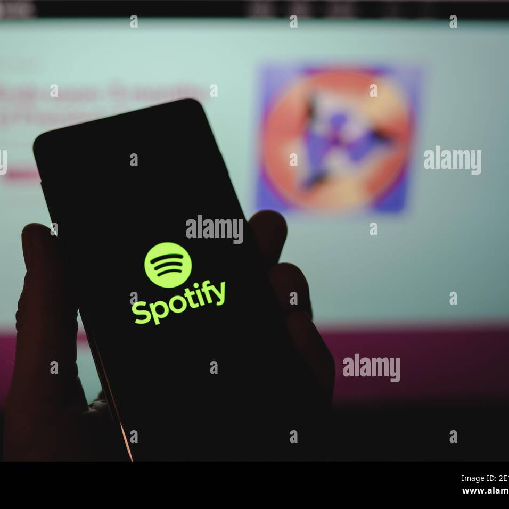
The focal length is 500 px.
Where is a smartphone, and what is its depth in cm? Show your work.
Location: (177, 293)
Edge pixels: (99, 121), (252, 459)
Size in pixels = √((252 - 99)² + (459 - 121)²) = 371 px
Physical size ≈ 14.5 cm
Depth = focal length · physical size / size in pixels = 500 · 14.5 / 371 = 19.5 cm
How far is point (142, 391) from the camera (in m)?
0.19
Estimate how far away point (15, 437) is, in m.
0.21
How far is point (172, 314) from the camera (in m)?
0.19
